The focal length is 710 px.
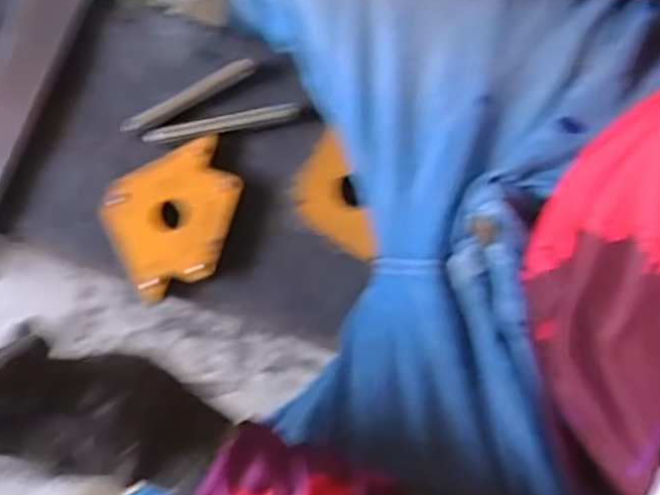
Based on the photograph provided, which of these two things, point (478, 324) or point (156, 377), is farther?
point (478, 324)

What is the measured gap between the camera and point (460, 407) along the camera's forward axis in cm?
45.1

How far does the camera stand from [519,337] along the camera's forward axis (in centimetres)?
44.8

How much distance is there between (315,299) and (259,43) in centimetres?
24.2

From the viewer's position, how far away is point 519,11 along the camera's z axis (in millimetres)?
489

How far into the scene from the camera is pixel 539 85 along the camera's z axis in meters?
0.474

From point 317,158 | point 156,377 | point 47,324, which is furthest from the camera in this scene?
point 47,324

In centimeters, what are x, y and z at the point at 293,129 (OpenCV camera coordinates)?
(-3.3, -10.4, 61.8)

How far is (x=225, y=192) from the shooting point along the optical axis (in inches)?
23.03

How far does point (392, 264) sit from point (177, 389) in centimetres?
17.9

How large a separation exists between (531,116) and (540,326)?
14.5cm

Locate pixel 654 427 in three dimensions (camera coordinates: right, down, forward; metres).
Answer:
(0.150, 0.084, 0.347)

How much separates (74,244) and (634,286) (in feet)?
1.430

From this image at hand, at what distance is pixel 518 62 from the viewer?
0.482 m

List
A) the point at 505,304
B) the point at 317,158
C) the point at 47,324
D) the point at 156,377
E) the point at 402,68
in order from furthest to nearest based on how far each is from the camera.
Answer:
the point at 47,324
the point at 317,158
the point at 402,68
the point at 505,304
the point at 156,377

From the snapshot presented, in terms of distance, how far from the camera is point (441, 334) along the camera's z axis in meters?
0.466

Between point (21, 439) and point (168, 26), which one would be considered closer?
point (21, 439)

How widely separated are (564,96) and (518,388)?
0.615ft

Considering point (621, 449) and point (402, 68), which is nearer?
point (621, 449)

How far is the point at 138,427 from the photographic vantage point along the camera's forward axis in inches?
14.00

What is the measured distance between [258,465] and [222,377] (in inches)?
24.23

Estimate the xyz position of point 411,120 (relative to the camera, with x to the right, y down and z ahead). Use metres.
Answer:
(0.056, -0.088, 0.493)

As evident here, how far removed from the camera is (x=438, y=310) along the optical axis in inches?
18.50
